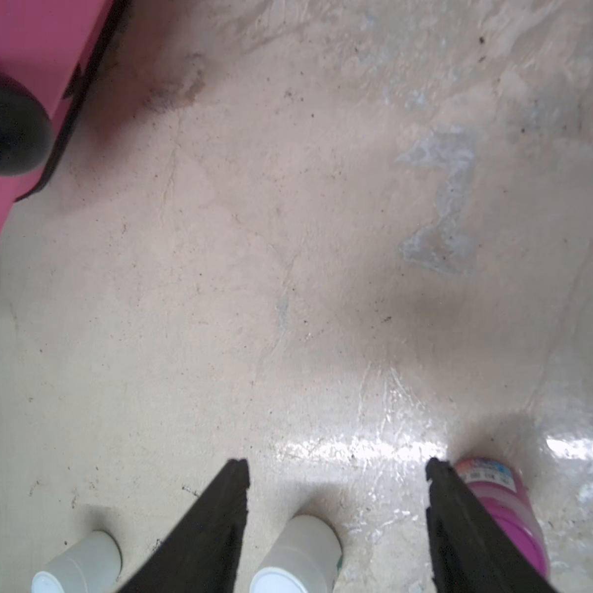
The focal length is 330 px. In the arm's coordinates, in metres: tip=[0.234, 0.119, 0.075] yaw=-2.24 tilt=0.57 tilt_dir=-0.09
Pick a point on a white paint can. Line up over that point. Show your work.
White paint can: at (300, 565)
Going straight down, the gripper lands at: (385, 410)
Error right in the image ≈ -0.031 m
Error up in the image ≈ -0.059 m
Image right, in the arm's axes = (cos(yaw), sin(yaw)) = (cos(-2.24), sin(-2.24)) = (-0.620, -0.784)
Image up, in the arm's axes = (-sin(yaw), cos(yaw)) = (0.784, -0.620)
Move = error right × image right + error up × image up = -0.031 × (-0.620, -0.784) + (-0.059) × (0.784, -0.620) = (-0.027, 0.061) m
New position = tip + move = (0.234, 0.119) + (-0.027, 0.061) = (0.207, 0.180) m
Length of the move = √((-0.027)² + 0.061²) = 0.067 m
Lined up to begin with (within 0.02 m)? 0.067 ≥ 0.02, so no
